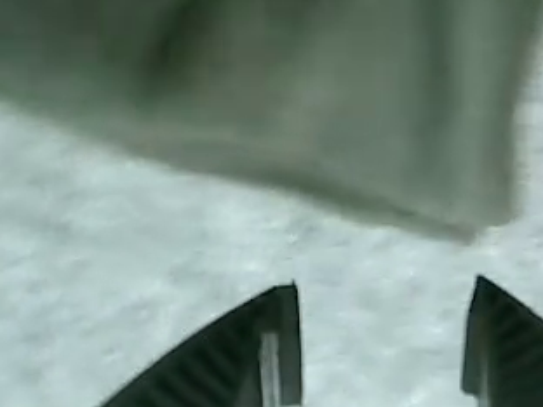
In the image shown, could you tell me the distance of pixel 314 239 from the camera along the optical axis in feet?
0.65

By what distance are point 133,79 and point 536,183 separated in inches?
3.92

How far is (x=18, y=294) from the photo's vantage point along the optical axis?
205mm

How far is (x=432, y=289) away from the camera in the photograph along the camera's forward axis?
0.20 m

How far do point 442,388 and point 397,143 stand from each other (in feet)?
0.25

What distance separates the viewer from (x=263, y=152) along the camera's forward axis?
18.8 cm

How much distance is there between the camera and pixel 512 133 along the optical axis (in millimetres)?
184

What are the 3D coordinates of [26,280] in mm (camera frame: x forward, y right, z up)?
(203, -60, -19)

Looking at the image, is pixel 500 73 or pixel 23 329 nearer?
pixel 500 73

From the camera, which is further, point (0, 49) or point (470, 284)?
point (470, 284)

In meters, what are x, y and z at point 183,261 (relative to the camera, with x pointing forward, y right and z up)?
(0.201, -0.022, -0.015)

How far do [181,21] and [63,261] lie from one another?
0.224 feet

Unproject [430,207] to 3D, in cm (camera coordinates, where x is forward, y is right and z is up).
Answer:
(19.3, 4.0, -0.1)

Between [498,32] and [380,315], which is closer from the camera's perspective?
[498,32]

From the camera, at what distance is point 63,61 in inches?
7.01

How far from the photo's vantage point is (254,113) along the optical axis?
18.3 centimetres

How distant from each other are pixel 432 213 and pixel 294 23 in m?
0.06

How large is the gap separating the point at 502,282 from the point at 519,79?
0.06 metres

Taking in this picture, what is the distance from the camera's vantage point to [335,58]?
0.18 metres

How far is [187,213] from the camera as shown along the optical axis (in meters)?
0.20

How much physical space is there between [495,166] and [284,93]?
0.06 meters
